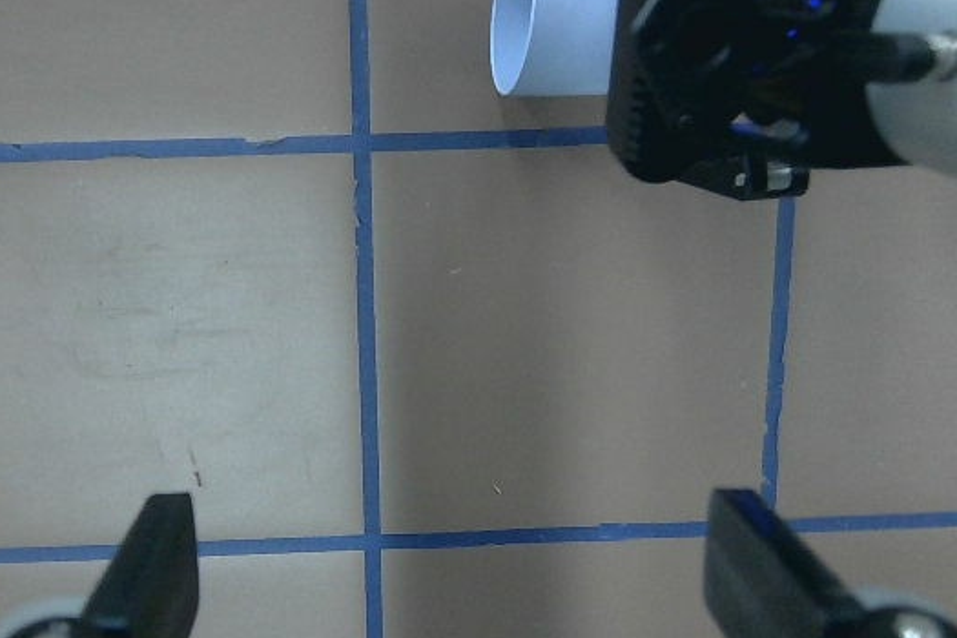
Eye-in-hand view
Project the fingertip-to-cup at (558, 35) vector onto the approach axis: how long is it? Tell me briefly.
248 mm more.
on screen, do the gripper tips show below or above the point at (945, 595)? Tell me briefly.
The gripper tips appear above the point at (945, 595) in the photo.
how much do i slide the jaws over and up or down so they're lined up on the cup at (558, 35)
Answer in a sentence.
Move 58 mm right and 109 mm up to align with the cup at (558, 35).
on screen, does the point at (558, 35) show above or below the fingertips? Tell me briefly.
In the photo, the point at (558, 35) is above the fingertips.
